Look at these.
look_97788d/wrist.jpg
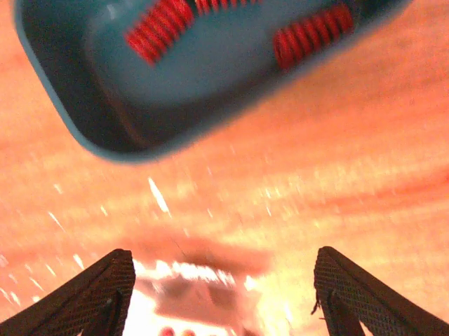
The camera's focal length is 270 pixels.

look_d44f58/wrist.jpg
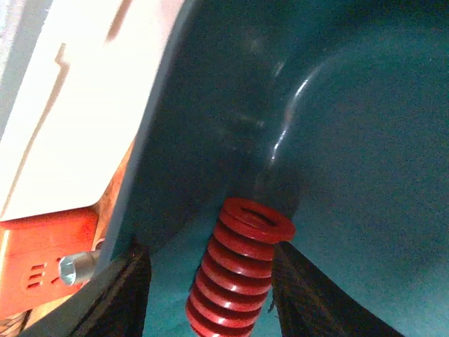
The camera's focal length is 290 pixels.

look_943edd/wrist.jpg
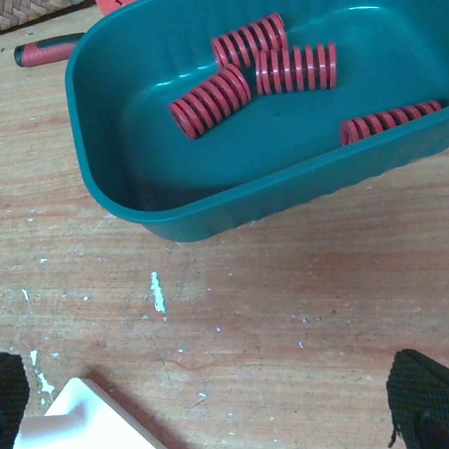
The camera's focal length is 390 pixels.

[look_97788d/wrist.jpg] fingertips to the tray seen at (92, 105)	0.169 m
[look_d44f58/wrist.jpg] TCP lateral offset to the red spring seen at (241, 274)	0.010 m right
